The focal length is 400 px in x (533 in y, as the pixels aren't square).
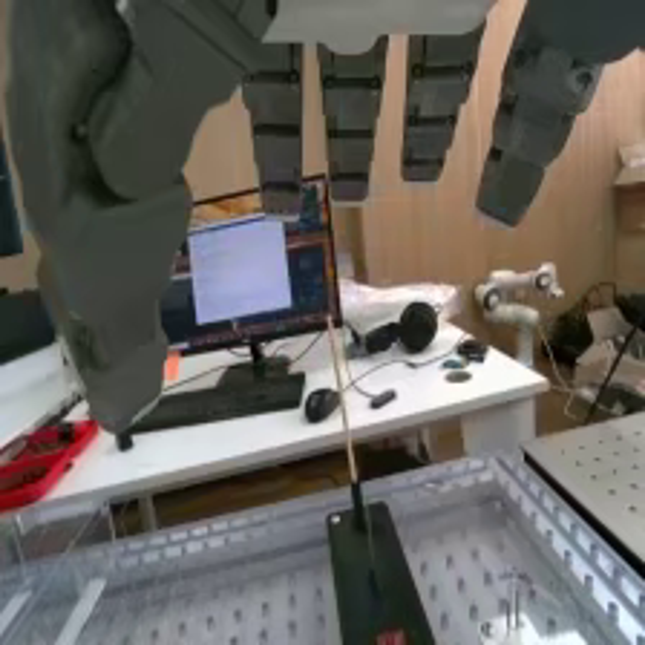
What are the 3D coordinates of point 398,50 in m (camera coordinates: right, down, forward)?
(0.460, -1.301, 2.501)

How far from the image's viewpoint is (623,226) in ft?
9.408

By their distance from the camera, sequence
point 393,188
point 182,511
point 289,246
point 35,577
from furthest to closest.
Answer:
point 393,188 → point 182,511 → point 289,246 → point 35,577

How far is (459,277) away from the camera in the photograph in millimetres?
2725

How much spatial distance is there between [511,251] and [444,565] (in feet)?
9.055

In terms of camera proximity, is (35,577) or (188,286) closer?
(35,577)

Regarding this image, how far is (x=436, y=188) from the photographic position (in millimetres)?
2623

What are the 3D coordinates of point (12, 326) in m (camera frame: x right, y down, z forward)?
(-0.915, 0.013, 1.141)

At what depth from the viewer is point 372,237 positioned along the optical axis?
8.502 ft

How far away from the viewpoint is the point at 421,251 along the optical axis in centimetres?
265.4

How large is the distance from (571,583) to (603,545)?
0.054 meters

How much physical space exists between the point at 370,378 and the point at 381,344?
0.155 m

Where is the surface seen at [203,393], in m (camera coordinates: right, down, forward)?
(-0.327, 0.143, 1.042)

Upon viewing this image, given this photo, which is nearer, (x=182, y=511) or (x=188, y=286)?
(x=188, y=286)

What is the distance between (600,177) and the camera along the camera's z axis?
285.2cm

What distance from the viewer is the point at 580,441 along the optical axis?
490 mm

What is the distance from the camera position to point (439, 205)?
2640 mm

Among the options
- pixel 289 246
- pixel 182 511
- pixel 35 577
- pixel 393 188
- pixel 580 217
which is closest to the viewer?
pixel 35 577

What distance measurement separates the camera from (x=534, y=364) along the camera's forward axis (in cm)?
296.9

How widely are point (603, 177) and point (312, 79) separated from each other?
2172mm

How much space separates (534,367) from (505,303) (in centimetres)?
53.2

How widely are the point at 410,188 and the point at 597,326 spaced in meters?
1.302
